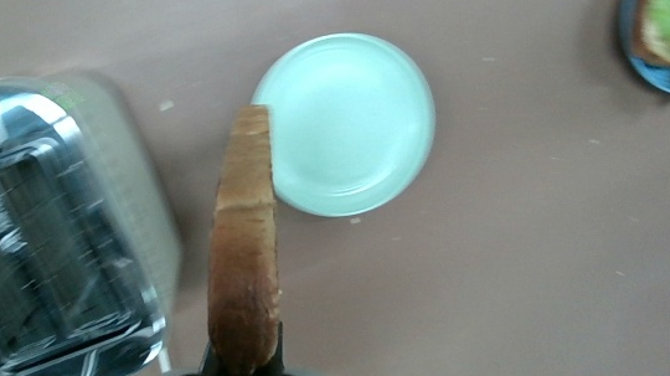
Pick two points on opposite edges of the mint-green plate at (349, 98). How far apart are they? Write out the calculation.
Physical span ≈ 19.8 cm
Edges: (327, 36), (370, 209)
Span in pixels = √((370 − 327)² + (209 − 36)²) = 178 px
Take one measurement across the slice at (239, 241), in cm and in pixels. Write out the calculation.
Physical span ≈ 1.7 cm
Edges: (211, 241), (274, 241)
Span in pixels = 274 − 211 = 63 px
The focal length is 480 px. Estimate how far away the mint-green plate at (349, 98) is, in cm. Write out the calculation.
Depth = focal length × physical span / span in pixels = 480 × 19.8 / 178 = 53.4 cm
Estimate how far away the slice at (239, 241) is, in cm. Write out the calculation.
Depth = focal length × physical span / span in pixels = 480 × 1.7 / 63 = 13.0 cm
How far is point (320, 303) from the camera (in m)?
0.593
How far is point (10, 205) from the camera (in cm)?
34.8
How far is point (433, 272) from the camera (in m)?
0.603
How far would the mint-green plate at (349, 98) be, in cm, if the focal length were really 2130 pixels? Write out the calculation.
Depth = focal length × physical span / span in pixels = 2130 × 19.8 / 178 = 236.9 cm
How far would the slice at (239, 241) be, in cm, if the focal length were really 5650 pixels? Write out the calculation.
Depth = focal length × physical span / span in pixels = 5650 × 1.7 / 63 = 152.5 cm
